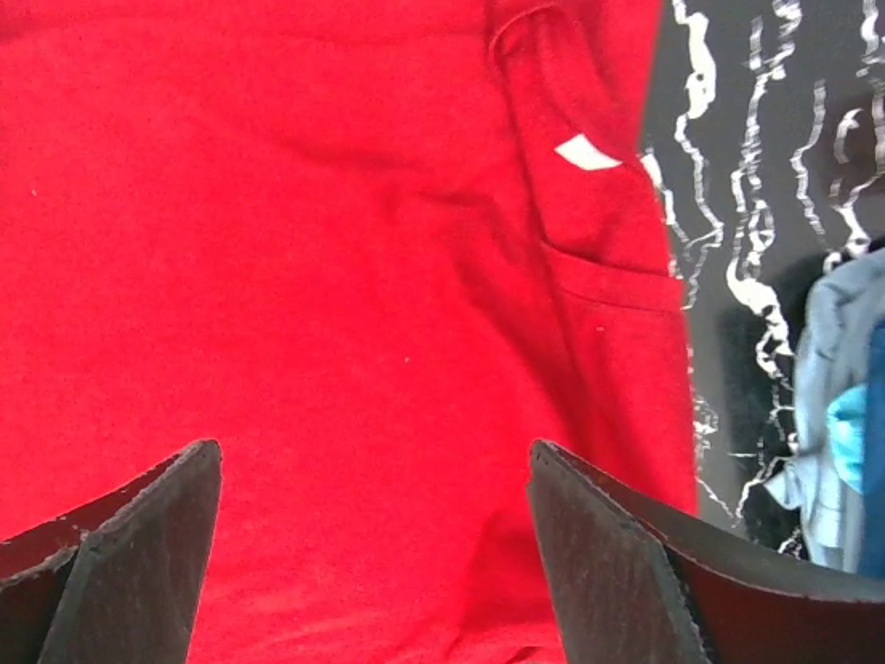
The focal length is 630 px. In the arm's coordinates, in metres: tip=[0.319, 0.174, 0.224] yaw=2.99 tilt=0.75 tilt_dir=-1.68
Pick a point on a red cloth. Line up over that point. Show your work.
Red cloth: pixel (281, 223)
Going straight down, the gripper lands at: (387, 363)
Error right in the picture ≈ -0.058 m
Error up in the picture ≈ 0.078 m
Picture right, in the arm's axes = (cos(yaw), sin(yaw)) = (cos(2.99), sin(2.99)) = (-0.989, 0.151)
Picture up, in the arm's axes = (-sin(yaw), cos(yaw)) = (-0.151, -0.989)
Move = error right × picture right + error up × picture up = -0.058 × (-0.989, 0.151) + 0.078 × (-0.151, -0.989) = (0.046, -0.086) m
Goal = tip + move = (0.319, 0.174) + (0.046, -0.086) = (0.365, 0.088) m
Length of the move = √(0.046² + (-0.086)²) = 0.098 m
Lined up already (within 0.02 m)? 0.098 ≥ 0.02, so no
